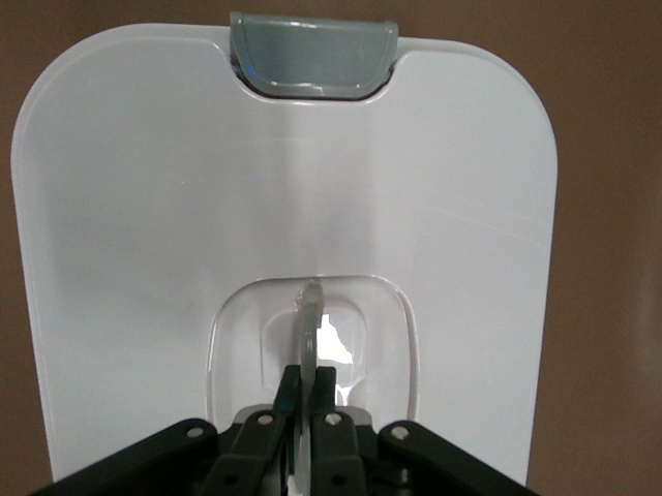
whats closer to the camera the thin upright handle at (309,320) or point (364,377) the thin upright handle at (309,320)
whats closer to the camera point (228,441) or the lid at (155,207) point (228,441)
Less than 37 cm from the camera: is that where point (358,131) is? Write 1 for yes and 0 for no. 1
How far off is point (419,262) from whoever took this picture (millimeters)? 182 mm
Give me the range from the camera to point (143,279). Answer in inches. 6.5 in
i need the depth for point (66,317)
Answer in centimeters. 16.5 cm
